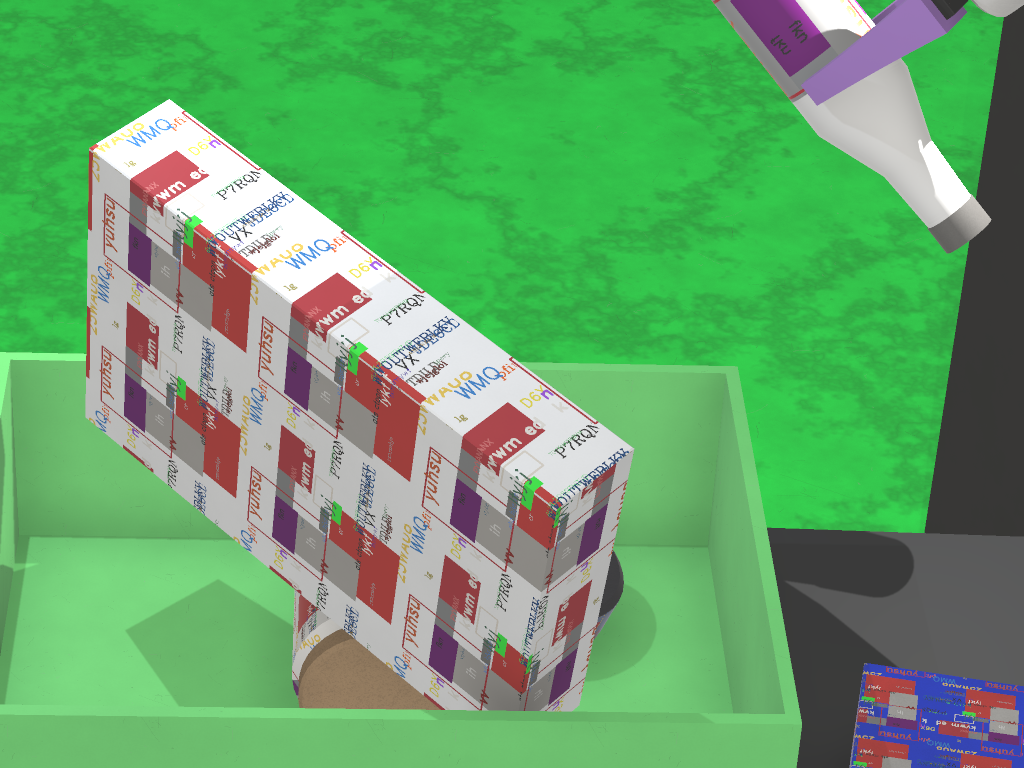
- 6.3 feet: is the box at (x=345, y=423) farther than that from the camera? Write 1 for yes and 0 for no.
= 0
- Tell me if the bottle at (x=860, y=110) is beyond 2.4 feet from the camera. Write 1 for yes and 0 for no.
= 1
- how far is it the box at (x=345, y=423) to the spot at pixel (x=217, y=542)
[feet] Digits only.
= 1.0
